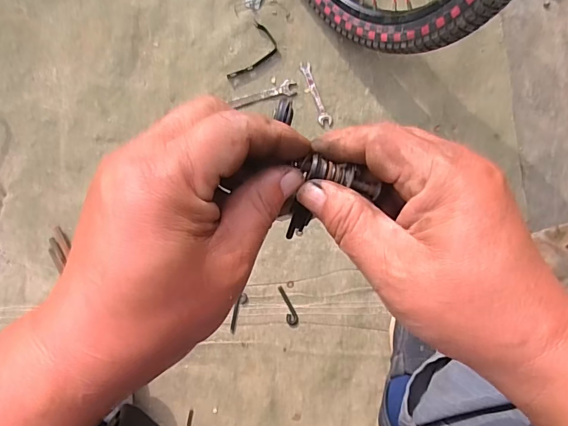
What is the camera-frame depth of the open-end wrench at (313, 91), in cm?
71.4
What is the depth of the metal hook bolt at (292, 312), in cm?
67.6
